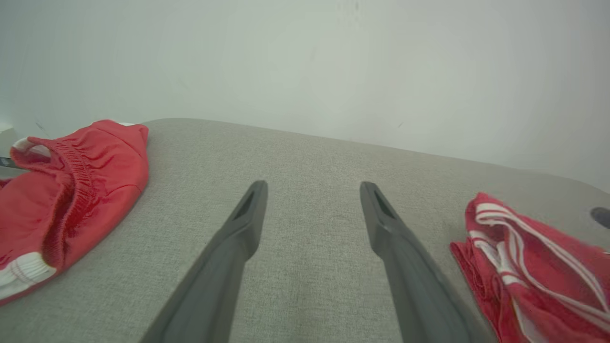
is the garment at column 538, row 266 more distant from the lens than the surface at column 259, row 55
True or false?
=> False.
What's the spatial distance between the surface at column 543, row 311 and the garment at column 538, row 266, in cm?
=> Around 4.1 centimetres.
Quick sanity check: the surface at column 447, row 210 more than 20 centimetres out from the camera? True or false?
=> True.
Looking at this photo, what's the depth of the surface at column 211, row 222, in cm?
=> Maybe 22.8 centimetres.
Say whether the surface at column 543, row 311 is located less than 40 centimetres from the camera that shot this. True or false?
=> True.
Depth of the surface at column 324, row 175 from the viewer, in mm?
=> The surface at column 324, row 175 sits about 318 millimetres away.
